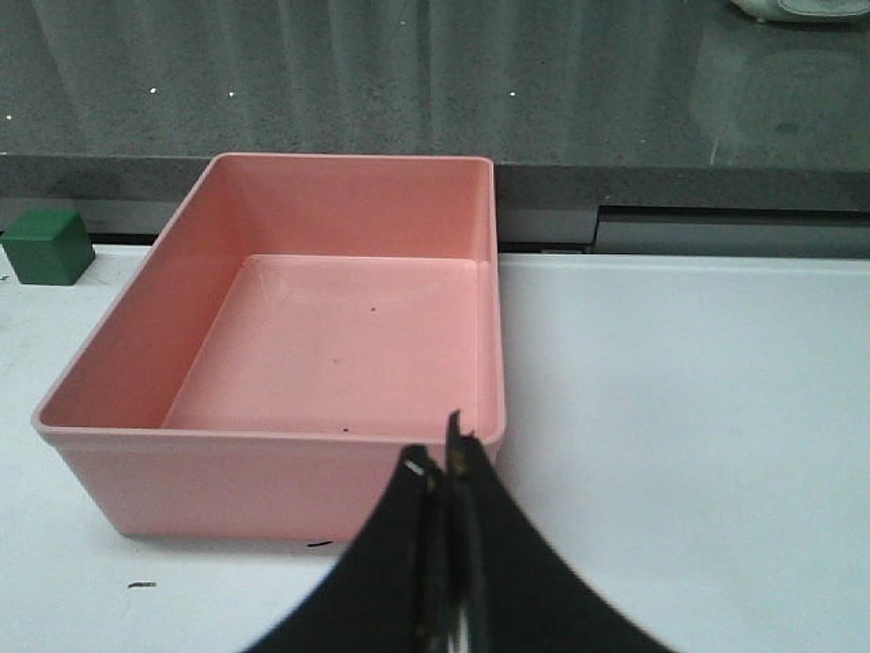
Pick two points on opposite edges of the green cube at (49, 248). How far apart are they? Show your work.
Real size ~ 7.5 cm
Edge pixels: (31, 211), (68, 285)
Size in the image = sqrt((68 - 31)**2 + (285 - 211)**2) = 83 px
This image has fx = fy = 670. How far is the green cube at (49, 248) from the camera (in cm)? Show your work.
Depth = focal length * real size / size in the image = 670 * 7.5 / 83 = 60.5 cm
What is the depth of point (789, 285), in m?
0.599
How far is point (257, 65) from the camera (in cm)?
78.8
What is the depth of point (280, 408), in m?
0.476
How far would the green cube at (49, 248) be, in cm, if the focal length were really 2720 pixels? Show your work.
Depth = focal length * real size / size in the image = 2720 * 7.5 / 83 = 245.8 cm
